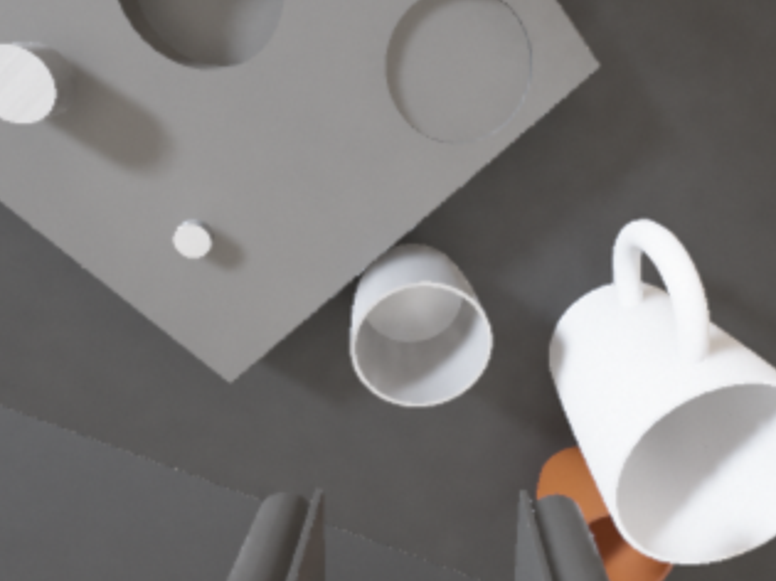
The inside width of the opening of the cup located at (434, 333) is 47 millimeters.
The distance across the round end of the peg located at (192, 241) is 12 millimeters.
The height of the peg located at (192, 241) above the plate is 6 millimeters.
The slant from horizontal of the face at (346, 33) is 0 deg.
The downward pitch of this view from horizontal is 66 deg.
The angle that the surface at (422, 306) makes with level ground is 0 deg.
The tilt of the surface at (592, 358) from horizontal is 86 deg.
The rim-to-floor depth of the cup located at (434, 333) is 43 millimeters.
